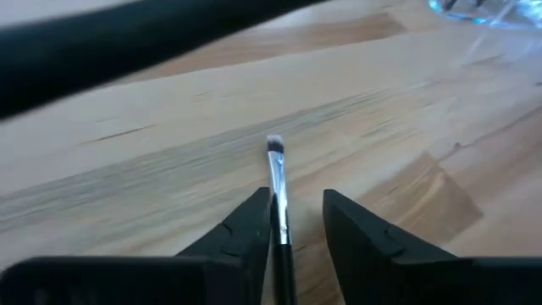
<question>Along the viewing direction, how far away is the surface at 102,70? Round it.</question>
<answer>around 0.13 meters</answer>
<question>Estimate the camera's range to the surface at 27,220. Round it.</question>
<answer>around 0.09 meters</answer>
<question>I'd like the distance from the camera to the spot located at 284,275. Round it.</question>
<answer>around 0.09 meters</answer>
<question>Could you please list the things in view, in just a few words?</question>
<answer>Gripper fingers, thin black-and-silver object, dark rod, clear shiny object, wooden surface.</answer>
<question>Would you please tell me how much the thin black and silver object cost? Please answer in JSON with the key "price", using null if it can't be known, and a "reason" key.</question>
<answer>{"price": null, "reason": "The price can't be told from the photo."}</answer>
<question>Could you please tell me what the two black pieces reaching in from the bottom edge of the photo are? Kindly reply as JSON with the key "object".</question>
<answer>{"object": "gripper fingers"}</answer>
